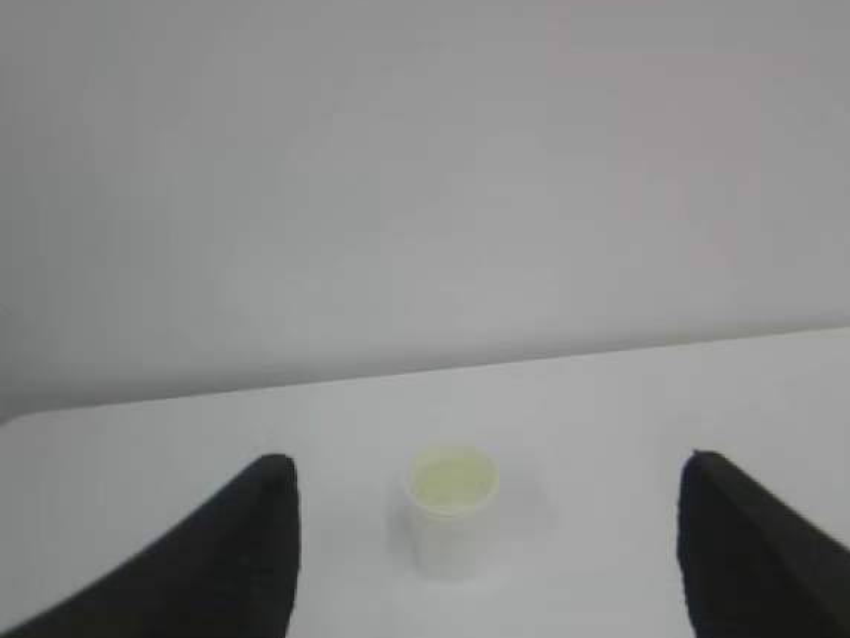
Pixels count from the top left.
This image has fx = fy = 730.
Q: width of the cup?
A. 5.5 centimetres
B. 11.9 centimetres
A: A
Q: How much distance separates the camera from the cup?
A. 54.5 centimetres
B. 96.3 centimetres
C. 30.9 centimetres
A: A
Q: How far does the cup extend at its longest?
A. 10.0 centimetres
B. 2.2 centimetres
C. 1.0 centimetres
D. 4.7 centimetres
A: A
